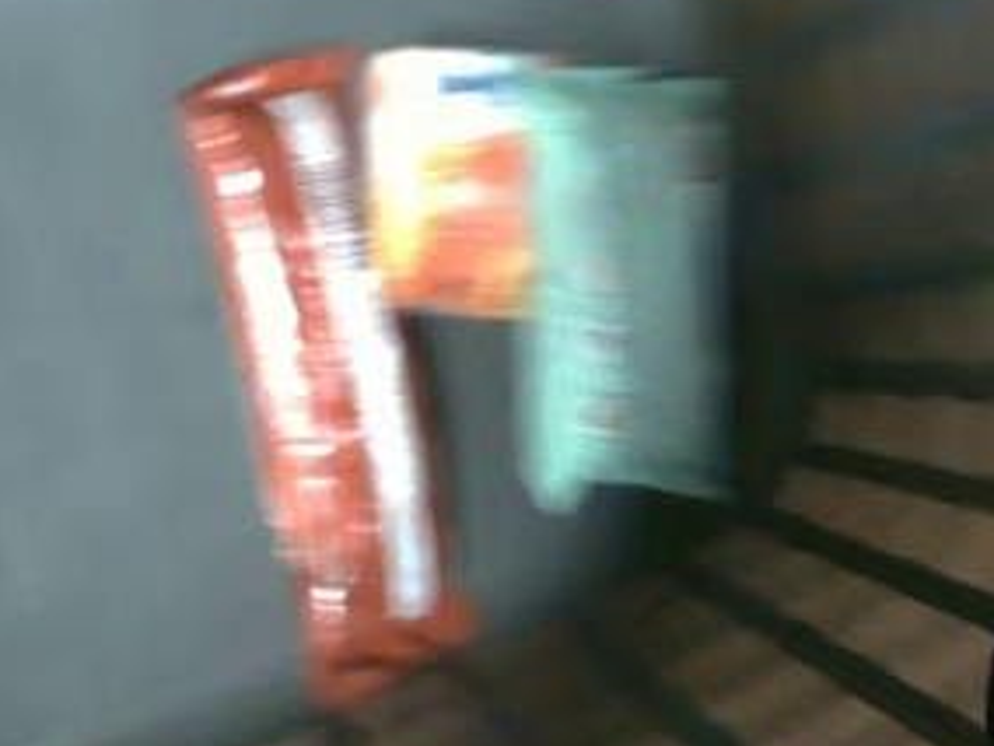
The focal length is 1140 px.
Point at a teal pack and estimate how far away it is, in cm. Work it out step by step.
Location: (628, 131)
Edge pixels: (621, 71), (624, 480)
Size in the image = sqrt((624 - 621)^2 + (480 - 71)^2) = 409 px
Actual size: about 11.6 cm
Distance = focal length * actual size / size in the image = 1140 * 11.6 / 409 = 32.3 cm
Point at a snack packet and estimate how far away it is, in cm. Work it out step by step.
Location: (348, 453)
Edge pixels: (264, 65), (392, 679)
Size in the image = sqrt((392 - 264)^2 + (679 - 65)^2) = 627 px
Actual size: about 17.6 cm
Distance = focal length * actual size / size in the image = 1140 * 17.6 / 627 = 32.0 cm
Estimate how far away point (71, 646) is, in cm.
30.5
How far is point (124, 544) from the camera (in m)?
0.311
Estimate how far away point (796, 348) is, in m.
0.353
